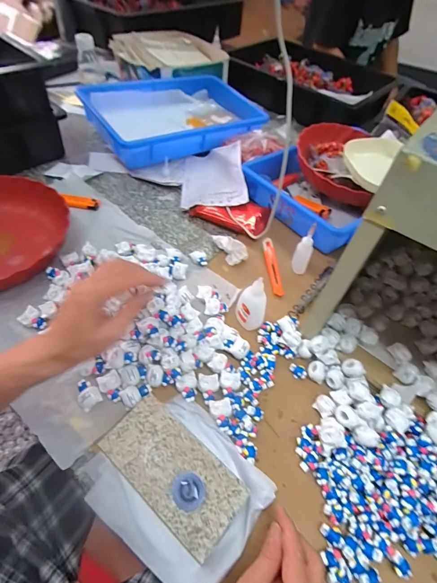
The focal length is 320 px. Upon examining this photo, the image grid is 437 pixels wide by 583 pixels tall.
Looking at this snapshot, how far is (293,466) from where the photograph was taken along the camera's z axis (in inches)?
13.74

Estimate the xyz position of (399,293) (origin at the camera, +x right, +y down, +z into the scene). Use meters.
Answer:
(0.268, 0.002, 0.474)

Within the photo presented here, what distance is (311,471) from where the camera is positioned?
1.130ft

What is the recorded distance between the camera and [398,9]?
113.3cm

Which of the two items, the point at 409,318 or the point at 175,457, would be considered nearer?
the point at 175,457

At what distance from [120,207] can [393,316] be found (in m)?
0.498

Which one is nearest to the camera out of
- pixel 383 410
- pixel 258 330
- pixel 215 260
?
pixel 383 410

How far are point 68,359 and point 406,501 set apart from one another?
36.2cm

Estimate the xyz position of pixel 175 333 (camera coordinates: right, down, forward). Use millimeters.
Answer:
(-55, 54, 411)

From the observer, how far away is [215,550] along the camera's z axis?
0.300m

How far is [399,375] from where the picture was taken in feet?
1.324

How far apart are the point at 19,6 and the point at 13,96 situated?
7.262ft

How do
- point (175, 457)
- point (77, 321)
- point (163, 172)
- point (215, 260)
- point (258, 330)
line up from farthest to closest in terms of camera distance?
point (163, 172)
point (215, 260)
point (258, 330)
point (175, 457)
point (77, 321)

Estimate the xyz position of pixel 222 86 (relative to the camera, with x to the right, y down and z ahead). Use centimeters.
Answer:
(1.2, -56.0, 87.2)

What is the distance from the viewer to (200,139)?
672mm

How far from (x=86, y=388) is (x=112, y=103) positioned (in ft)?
2.185

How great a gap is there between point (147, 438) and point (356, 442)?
0.759 ft

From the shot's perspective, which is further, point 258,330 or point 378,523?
point 258,330

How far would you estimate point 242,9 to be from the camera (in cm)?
127.9

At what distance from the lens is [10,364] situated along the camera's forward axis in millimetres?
297

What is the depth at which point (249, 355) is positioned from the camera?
1.375 ft

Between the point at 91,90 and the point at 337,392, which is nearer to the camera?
the point at 337,392

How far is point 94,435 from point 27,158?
572 mm
